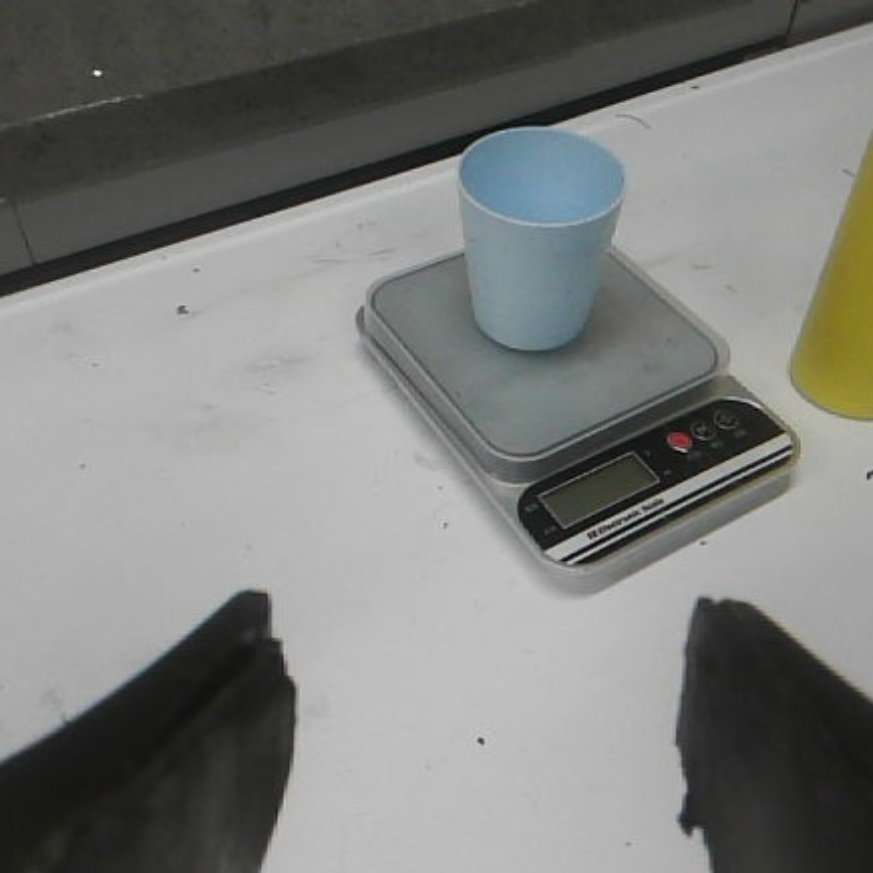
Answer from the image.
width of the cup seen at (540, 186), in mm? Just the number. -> 63
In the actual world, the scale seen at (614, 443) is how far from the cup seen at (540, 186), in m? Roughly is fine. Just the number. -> 0.13
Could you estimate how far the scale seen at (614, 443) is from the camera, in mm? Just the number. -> 459
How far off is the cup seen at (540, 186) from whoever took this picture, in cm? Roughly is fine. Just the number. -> 46
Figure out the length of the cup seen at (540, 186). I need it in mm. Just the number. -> 101
